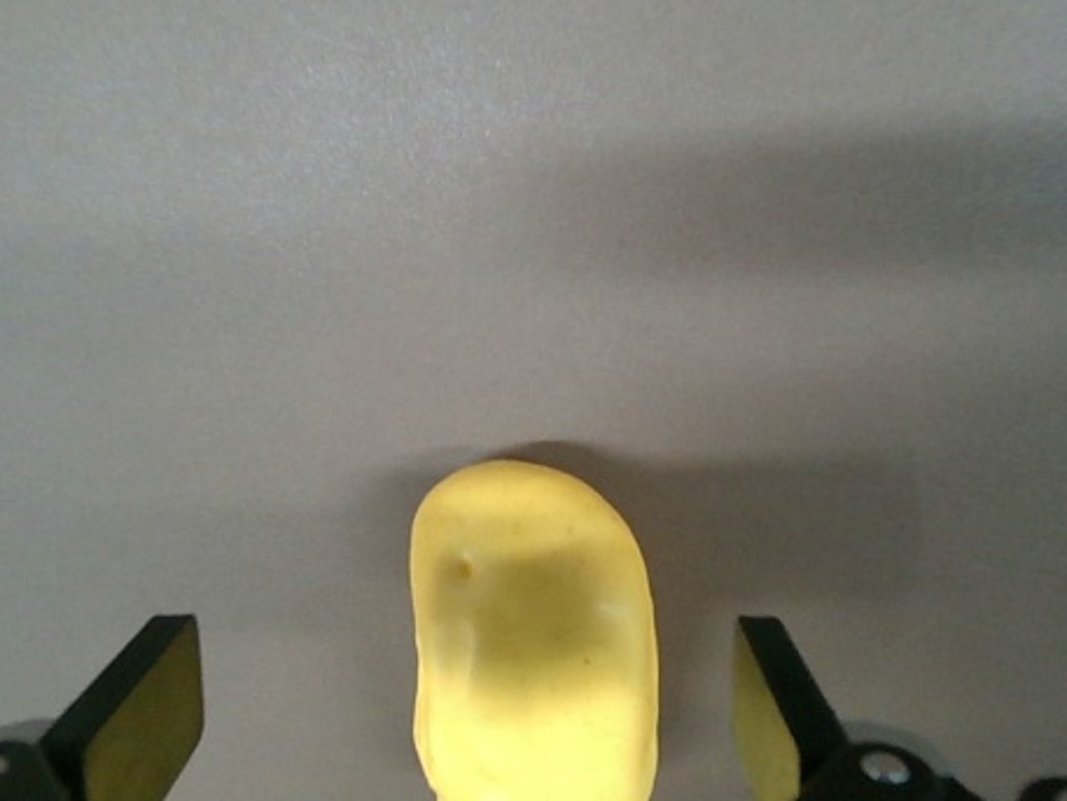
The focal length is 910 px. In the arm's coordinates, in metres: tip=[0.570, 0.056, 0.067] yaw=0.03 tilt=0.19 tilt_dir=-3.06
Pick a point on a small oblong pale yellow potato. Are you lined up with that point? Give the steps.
Small oblong pale yellow potato: at (535, 699)
Where the gripper would land: (496, 624)
Offset right in the picture ≈ 0.008 m
Offset up in the picture ≈ -0.015 m
Picture right, in the arm's axes = (cos(yaw), sin(yaw)) = (cos(0.03), sin(0.03)) = (1.000, 0.030)
Picture up, in the arm's axes = (-sin(yaw), cos(yaw)) = (-0.030, 1.000)
Move = offset right × picture right + offset up × picture up = 0.008 × (1.000, 0.030) + (-0.015) × (-0.030, 1.000) = (0.008, -0.015) m
New position = tip + move = (0.570, 0.056) + (0.008, -0.015) = (0.578, 0.041) m
Distance to move = √(0.008² + (-0.015)²) = 0.017 m
Lined up (within 0.02 m)? 0.017 < 0.02, so yes
